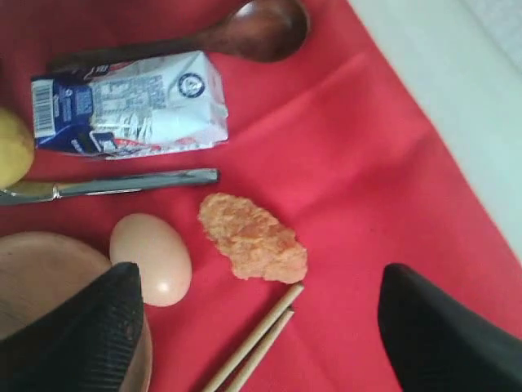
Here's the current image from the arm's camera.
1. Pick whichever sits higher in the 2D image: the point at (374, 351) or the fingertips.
In the 2D image, the fingertips appear higher than the point at (374, 351).
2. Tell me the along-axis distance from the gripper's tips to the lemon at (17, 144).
About 5.5 in along the axis.
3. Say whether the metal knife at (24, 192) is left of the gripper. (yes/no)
Yes.
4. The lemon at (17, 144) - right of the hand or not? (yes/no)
No.
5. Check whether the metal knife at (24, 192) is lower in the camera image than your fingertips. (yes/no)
No.
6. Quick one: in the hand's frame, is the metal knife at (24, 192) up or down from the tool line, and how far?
It's 1.1 in down.
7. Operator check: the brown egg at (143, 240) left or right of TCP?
I'd say left.
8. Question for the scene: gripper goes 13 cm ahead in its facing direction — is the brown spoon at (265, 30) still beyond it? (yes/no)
Yes.
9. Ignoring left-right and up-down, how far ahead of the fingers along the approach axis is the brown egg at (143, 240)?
4.0 in along the approach axis.
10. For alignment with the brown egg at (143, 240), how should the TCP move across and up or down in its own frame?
Move the gripper 2.6 in left and 1.5 in down.
